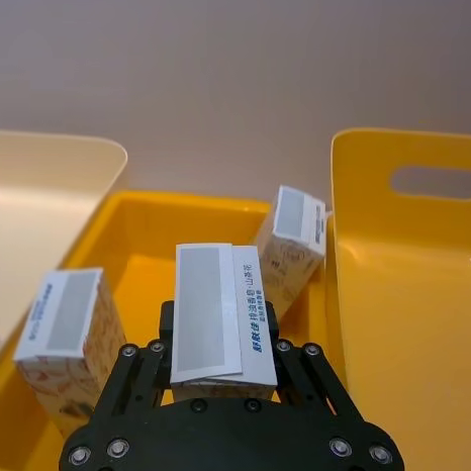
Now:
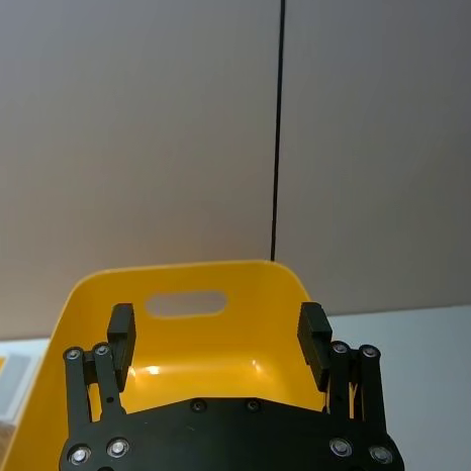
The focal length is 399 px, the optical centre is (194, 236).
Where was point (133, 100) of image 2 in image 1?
out of view
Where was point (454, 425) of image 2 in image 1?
out of view
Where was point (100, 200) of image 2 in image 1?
[364, 50]
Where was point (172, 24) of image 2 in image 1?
out of view
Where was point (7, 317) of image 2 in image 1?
[215, 175]
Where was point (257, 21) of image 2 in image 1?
out of view
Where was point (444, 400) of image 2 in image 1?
out of view
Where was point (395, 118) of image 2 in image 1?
out of view
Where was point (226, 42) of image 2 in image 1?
out of view
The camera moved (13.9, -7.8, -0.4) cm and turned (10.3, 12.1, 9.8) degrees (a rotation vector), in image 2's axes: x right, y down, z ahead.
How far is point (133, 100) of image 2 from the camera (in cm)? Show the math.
Match in image 1: out of view, so can't triangulate
Estimated depth ~ 34.9 cm
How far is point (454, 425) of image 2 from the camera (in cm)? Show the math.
Match in image 1: out of view, so can't triangulate
Estimated depth ~ 34.4 cm
